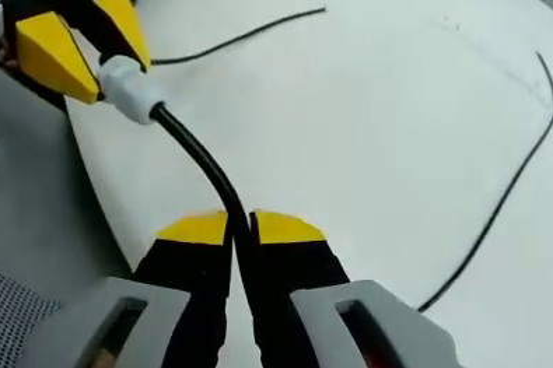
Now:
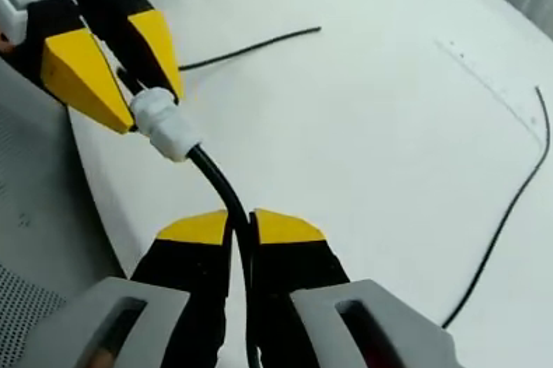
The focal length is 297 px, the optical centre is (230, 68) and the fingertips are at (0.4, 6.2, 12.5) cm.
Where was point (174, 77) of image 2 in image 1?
[140, 49]
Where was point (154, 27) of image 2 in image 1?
[119, 6]
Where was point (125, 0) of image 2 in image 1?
out of view
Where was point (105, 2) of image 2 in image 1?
out of view
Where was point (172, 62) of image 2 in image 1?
[138, 35]
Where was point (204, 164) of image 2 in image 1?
[178, 132]
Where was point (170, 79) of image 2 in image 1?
[136, 50]
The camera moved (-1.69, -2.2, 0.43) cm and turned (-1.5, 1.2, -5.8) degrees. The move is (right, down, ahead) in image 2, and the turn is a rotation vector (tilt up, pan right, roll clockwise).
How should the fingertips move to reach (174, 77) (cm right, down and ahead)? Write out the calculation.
In image 1: (140, 49)
Lens distortion: small
Without the rotation = (140, 49) rotated by (1.5, -1.2, 5.8) degrees = (136, 32)
Shift in y = 32 − 77 = -45 px
Pixels from centre = 32 − 68 = -36 px
Depth = (focal length × move down − pixels from centre × move ahead) / shift = (297 × (-2.2) − (-36) × 0.43) / (-45) = (-653.4 − (-15.48)) / (-45) = -637.92 / (-45) = 14.2 cm
Right of the camera = (x − centre x) × depth / focal length = (174 − 230) × 14.2 / 297 = -2.7 cm
Down from the camera = (y − centre y) × depth / focal length = (77 − 68) × 14.2 / 297 = 0.4 cm
Offset = (right, down, depth) − fingertips = (-2.7, 0.4, 14.2) − (0.4, 6.2, 12.5) = (-3.1, -5.8, 1.7) cm
Between the fingers? no
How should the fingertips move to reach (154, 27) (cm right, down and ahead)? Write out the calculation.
In image 1: (119, 6)
Lens distortion: too large to triangulate
Depth ≈ 14.2 cm
Right of the camera = (x − centre x) × depth / focal length = (154 − 230) × 14.2 / 297 = -3.6 cm
Down from the camera = (y − centre y) × depth / focal length = (27 − 68) × 14.2 / 297 = -2.0 cm
Offset = (right, down, depth) − fingertips = (-3.6, -2.0, 14.2) − (0.4, 6.2, 12.5) = (-4.0, -8.2, 1.7) cm
Between the fingers? no
